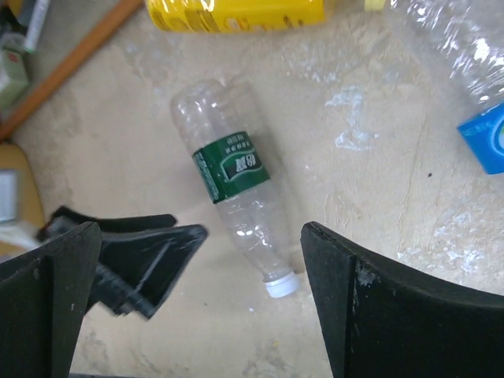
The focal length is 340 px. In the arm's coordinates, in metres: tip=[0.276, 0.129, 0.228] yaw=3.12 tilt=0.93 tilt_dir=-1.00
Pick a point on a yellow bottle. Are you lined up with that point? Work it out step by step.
Yellow bottle: pixel (184, 16)
Going straight down, the gripper lands at: (339, 179)
Error right in the image ~ -0.131 m
Error up in the image ~ 0.153 m
Image right, in the arm's axes = (cos(yaw), sin(yaw)) = (cos(3.12), sin(3.12)) = (-1.000, 0.022)
Image up, in the arm's axes = (-sin(yaw), cos(yaw)) = (-0.022, -1.000)
Move = error right * image right + error up * image up = -0.131 * (-1.000, 0.022) + 0.153 * (-0.022, -1.000) = (0.128, -0.156) m
Goal = tip + move = (0.276, 0.129) + (0.128, -0.156) = (0.404, -0.027) m
Length of the move = sqrt(0.128**2 + (-0.156)**2) = 0.202 m
Lined up (within 0.02 m)? 0.202 >= 0.02, so no
